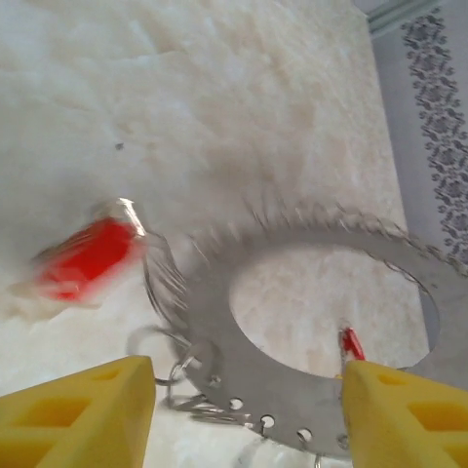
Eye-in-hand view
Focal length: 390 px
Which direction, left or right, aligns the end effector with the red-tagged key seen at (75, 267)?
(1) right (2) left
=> 2
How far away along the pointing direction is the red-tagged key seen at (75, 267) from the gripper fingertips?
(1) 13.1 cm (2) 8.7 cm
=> 2
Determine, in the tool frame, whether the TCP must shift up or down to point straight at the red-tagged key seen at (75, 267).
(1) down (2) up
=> 1
